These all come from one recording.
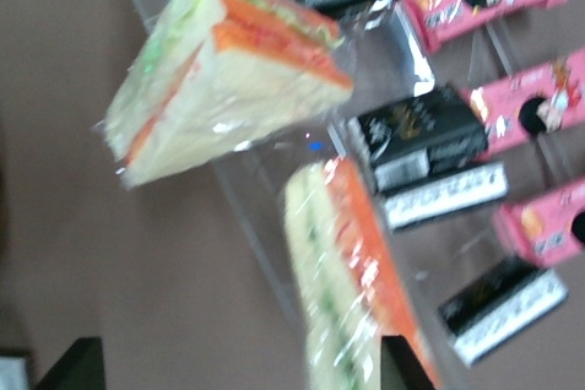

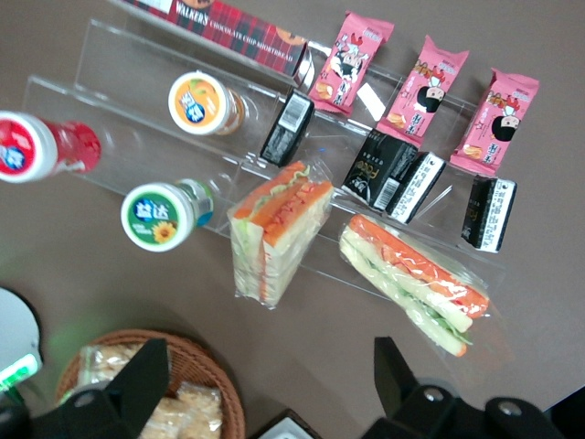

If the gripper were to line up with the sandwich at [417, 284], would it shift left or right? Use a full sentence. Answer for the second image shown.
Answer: To grasp the sandwich at [417, 284], the jaws have to slide right.
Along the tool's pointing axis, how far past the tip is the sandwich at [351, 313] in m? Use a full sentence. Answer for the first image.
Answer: The fingertips would draw even with the sandwich at [351, 313] after a forward move of 0.058 meters.
